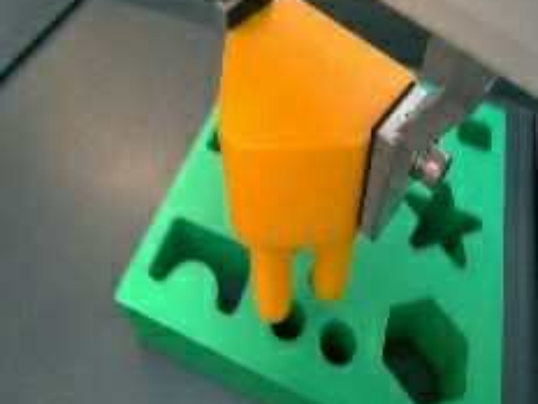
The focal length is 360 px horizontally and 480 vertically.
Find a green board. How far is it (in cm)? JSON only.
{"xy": [381, 374], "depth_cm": 20.6}
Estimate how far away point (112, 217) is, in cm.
30.7
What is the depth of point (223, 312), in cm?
25.9
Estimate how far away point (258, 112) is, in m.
0.111
